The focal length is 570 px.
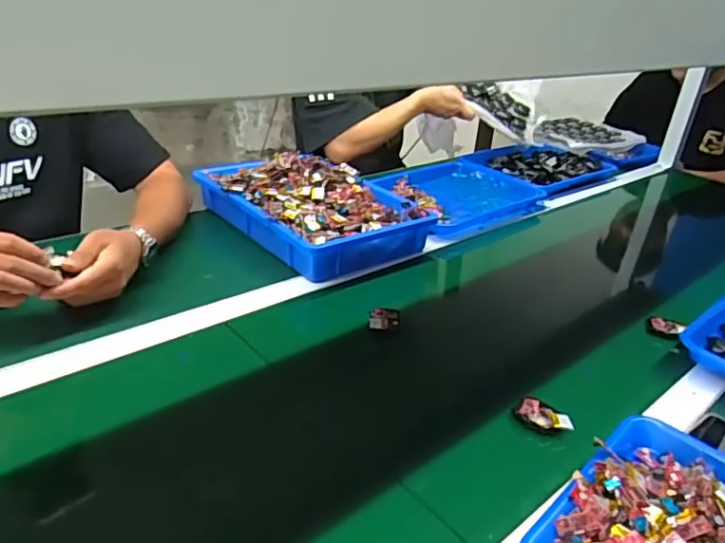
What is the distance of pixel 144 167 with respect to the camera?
95.2cm

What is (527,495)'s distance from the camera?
19.66 inches

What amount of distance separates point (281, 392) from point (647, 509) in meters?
0.579

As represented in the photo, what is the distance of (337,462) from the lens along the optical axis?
2.927 feet

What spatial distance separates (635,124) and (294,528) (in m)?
1.565

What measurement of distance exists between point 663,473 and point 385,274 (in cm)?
46.5

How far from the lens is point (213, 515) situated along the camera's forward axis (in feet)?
2.824

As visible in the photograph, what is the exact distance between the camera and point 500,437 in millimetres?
566

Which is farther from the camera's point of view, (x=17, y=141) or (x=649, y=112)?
(x=649, y=112)

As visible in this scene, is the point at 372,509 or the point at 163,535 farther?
the point at 163,535

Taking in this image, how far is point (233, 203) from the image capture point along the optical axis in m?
0.892

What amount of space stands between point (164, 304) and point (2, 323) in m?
0.183

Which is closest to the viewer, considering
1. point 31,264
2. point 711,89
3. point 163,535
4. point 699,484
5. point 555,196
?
point 699,484

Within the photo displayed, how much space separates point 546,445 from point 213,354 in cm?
37.3

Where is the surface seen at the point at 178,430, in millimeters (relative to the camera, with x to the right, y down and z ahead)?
(-278, 240, 869)

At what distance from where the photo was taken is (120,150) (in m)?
0.925

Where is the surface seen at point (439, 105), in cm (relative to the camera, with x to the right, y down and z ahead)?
(17.2, -36.9, 126.9)

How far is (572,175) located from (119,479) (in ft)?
3.422

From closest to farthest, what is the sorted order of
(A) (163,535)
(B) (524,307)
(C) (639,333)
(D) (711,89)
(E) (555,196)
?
(C) (639,333), (A) (163,535), (E) (555,196), (D) (711,89), (B) (524,307)

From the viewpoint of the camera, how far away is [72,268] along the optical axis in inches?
25.24

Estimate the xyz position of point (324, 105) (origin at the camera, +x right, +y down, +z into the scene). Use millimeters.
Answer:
(-79, -346, 1194)

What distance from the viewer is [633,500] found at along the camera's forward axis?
0.458m
